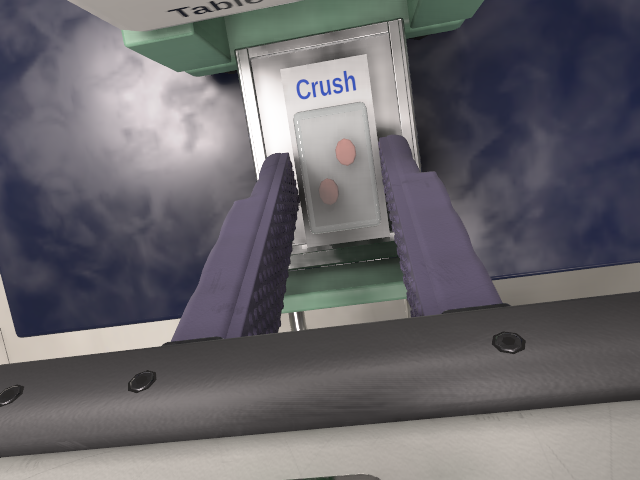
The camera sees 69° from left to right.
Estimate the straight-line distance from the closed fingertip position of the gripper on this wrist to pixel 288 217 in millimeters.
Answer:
43

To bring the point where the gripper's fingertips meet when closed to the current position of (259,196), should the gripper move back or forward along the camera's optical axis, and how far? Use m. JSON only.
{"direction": "back", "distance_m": 0.043}

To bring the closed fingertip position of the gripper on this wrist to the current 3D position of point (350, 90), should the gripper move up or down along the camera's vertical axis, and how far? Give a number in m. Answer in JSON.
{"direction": "up", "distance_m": 0.035}

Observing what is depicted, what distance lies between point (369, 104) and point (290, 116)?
3.5 centimetres

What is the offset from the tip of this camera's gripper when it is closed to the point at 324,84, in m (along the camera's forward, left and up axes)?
(0.000, 0.006, 0.038)

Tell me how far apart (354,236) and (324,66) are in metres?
0.08

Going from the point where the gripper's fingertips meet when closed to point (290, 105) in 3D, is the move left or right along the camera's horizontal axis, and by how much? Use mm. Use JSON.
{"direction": "left", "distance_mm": 21}

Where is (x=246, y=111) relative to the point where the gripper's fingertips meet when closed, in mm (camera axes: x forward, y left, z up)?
(30, 45, 34)

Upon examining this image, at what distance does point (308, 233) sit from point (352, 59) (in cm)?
7.9

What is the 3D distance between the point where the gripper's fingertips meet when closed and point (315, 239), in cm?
3.3

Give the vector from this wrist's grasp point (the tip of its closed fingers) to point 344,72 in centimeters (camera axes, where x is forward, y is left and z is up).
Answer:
(-0.2, -0.3, 4.2)

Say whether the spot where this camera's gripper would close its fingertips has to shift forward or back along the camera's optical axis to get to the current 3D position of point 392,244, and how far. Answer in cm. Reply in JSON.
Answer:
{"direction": "forward", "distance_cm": 3.4}

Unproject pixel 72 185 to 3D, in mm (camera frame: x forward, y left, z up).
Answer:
(290, 153, 34)

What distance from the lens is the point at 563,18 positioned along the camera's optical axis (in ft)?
0.82

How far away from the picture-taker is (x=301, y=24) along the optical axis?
233 millimetres

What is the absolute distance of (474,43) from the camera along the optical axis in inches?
10.04

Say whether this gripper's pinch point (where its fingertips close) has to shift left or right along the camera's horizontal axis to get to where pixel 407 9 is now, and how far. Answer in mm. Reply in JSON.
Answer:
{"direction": "right", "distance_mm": 35}

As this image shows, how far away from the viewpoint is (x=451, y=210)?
5.18 inches

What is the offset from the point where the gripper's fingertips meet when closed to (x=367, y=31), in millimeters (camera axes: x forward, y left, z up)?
(15, -15, 68)

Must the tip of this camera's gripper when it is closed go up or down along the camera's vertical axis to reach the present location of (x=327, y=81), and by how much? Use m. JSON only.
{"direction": "up", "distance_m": 0.039}
